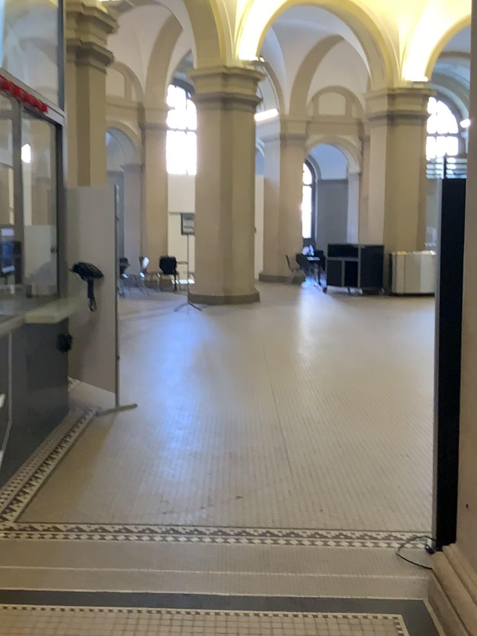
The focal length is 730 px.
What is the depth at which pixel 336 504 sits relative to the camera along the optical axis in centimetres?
416

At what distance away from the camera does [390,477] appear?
4.56m

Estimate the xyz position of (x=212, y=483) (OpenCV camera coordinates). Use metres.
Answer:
(-0.15, 0.98, 4.41)

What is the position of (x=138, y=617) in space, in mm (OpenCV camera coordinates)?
(-401, 1183, 2953)

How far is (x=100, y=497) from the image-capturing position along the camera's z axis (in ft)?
13.7

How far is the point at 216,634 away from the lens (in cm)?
286

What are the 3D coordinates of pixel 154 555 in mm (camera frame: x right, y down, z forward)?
(-397, 1118, 3500)

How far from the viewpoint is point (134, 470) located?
458cm

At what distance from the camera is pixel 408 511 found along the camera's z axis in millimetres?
4083

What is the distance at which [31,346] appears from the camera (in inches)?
190

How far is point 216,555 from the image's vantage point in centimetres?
352

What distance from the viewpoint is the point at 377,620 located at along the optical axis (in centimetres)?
298
